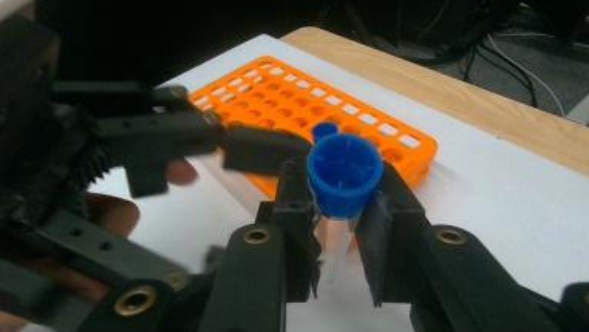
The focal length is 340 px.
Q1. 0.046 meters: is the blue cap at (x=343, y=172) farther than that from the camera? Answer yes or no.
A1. Yes.

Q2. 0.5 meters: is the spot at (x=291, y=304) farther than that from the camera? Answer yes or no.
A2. No.

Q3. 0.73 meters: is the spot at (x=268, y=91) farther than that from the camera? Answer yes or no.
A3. No.

